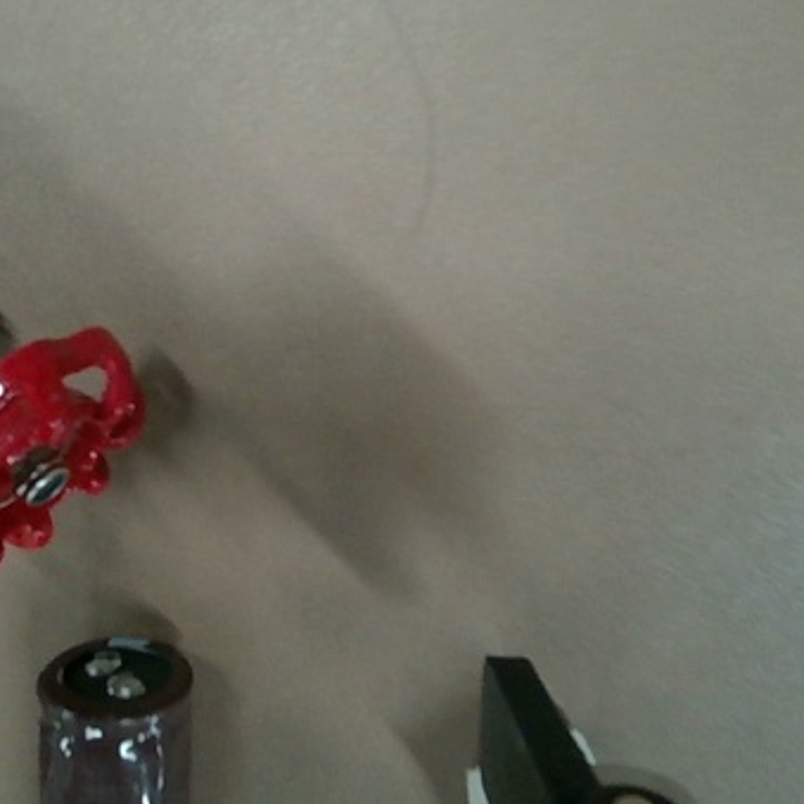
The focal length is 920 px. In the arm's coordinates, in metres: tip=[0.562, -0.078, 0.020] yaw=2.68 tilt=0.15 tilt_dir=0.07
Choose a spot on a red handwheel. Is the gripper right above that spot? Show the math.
Red handwheel: pixel (22, 442)
Where the gripper would land: (237, 639)
Gap right in the picture ≈ -0.026 m
Gap up in the picture ≈ 0.052 m
Picture right, in the arm's axes = (cos(yaw), sin(yaw)) = (cos(2.68), sin(2.68)) = (-0.895, 0.445)
Picture up, in the arm's axes = (-sin(yaw), cos(yaw)) = (-0.445, -0.895)
Move = gap right × picture right + gap up × picture up = -0.026 × (-0.895, 0.445) + 0.052 × (-0.445, -0.895) = (0.000, -0.058) m
Goal = tip + move = (0.562, -0.078) + (0.000, -0.058) = (0.562, -0.136) m
Length of the move = √(0.000² + (-0.058)²) = 0.058 m
Lined up (within 0.02 m)? 0.058 ≥ 0.02, so no
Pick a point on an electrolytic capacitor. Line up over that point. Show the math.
Electrolytic capacitor: pixel (112, 693)
Where the gripper would land: (237, 639)
Gap right in the picture ≈ -0.021 m
Gap up in the picture ≈ -0.004 m
Picture right, in the arm's axes = (cos(yaw), sin(yaw)) = (cos(2.68), sin(2.68)) = (-0.895, 0.445)
Picture up, in the arm's axes = (-sin(yaw), cos(yaw)) = (-0.445, -0.895)
Move = gap right × picture right + gap up × picture up = -0.021 × (-0.895, 0.445) + (-0.004) × (-0.445, -0.895) = (0.021, -0.006) m
Goal = tip + move = (0.562, -0.078) + (0.021, -0.006) = (0.583, -0.084) m
Length of the move = √(0.021² + (-0.006)²) = 0.022 m
Lined up to begin with (within 0.02 m)? 0.022 ≥ 0.02, so no
